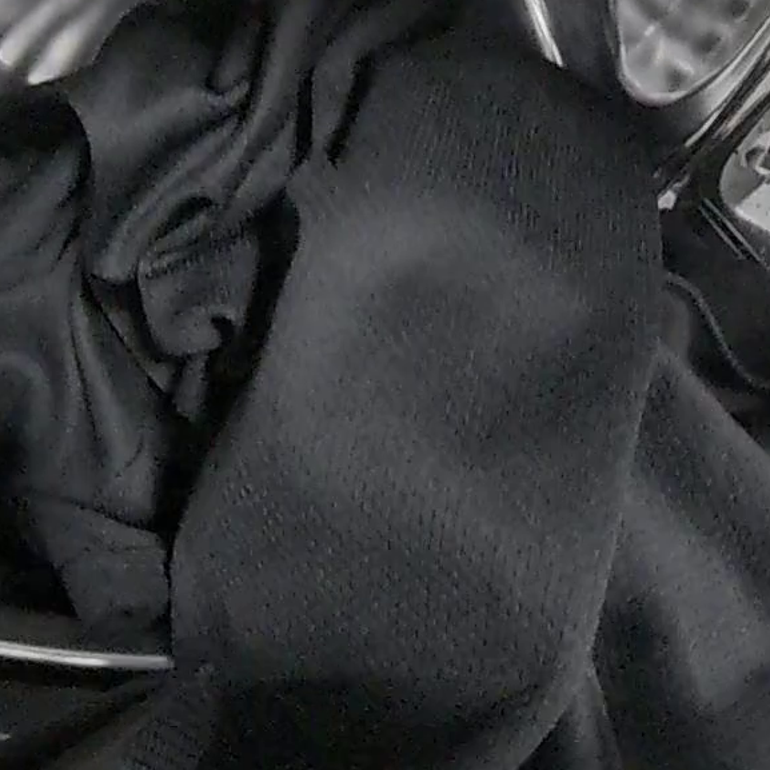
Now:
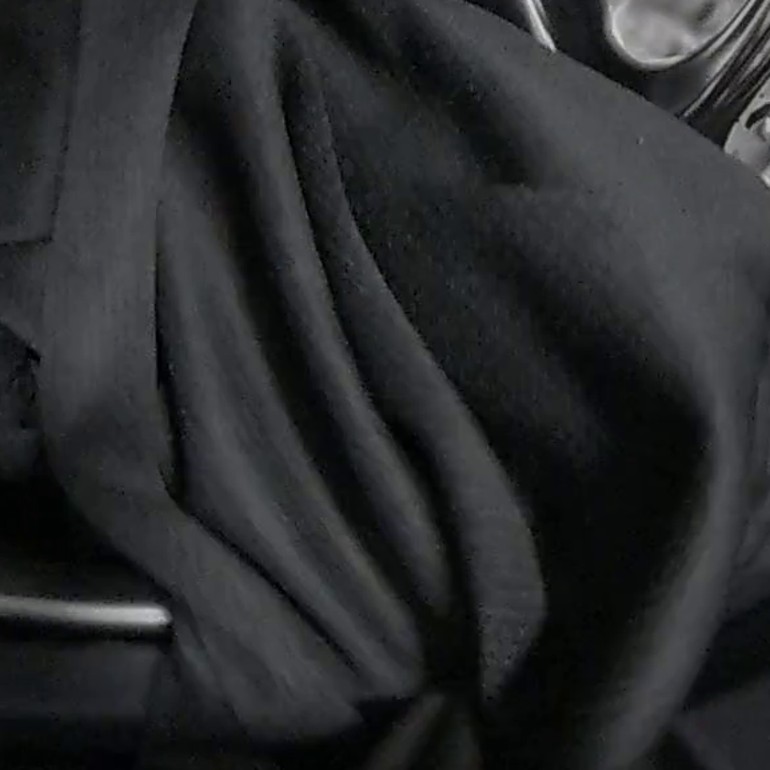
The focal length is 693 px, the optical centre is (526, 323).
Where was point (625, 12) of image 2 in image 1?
[634, 45]
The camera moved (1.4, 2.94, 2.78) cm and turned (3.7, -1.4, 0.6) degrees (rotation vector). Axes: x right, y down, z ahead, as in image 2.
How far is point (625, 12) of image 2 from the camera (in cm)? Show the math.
Match in image 1: (634, 45)
Lens distortion: too large to triangulate
Estimated depth ≈ 29.4 cm
